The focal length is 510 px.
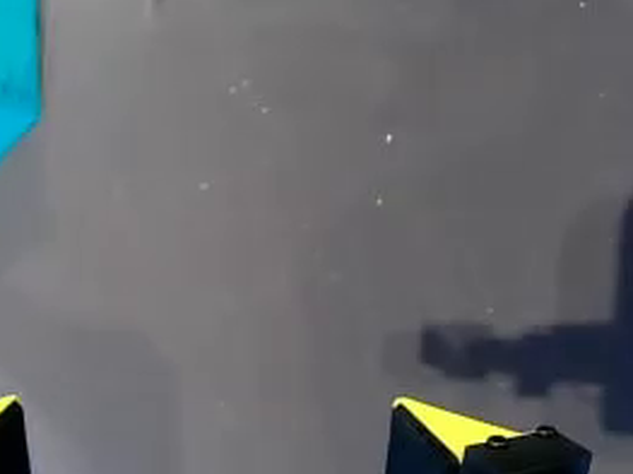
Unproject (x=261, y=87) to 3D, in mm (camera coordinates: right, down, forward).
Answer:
(-34, -98, 321)

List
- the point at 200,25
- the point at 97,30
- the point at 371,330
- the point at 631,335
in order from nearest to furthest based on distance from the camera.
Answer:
the point at 631,335, the point at 371,330, the point at 200,25, the point at 97,30

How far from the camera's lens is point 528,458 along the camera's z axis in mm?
76

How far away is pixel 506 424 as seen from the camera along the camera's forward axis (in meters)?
0.231

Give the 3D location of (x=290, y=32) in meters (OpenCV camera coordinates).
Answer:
(-0.013, -0.133, 0.311)

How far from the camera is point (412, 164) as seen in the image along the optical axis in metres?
0.266

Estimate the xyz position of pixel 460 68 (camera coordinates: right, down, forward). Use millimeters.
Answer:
(80, -88, 254)

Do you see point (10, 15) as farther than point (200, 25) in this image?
Yes

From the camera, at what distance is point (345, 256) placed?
11.21 inches

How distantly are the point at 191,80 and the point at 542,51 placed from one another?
24.5cm

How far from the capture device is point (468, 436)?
9.3 cm

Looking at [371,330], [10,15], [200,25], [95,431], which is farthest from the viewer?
[10,15]

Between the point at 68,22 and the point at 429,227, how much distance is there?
43.8 cm

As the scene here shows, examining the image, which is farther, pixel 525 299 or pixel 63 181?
pixel 63 181

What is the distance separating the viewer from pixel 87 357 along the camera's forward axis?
40.3cm

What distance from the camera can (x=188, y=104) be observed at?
1.160ft

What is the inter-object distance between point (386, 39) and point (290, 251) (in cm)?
13.8

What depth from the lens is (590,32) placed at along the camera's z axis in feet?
0.710

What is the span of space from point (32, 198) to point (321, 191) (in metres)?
0.344

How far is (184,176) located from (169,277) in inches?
2.92

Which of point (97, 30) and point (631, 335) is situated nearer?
point (631, 335)

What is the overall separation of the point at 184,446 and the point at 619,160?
329 mm

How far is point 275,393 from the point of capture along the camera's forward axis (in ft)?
0.992
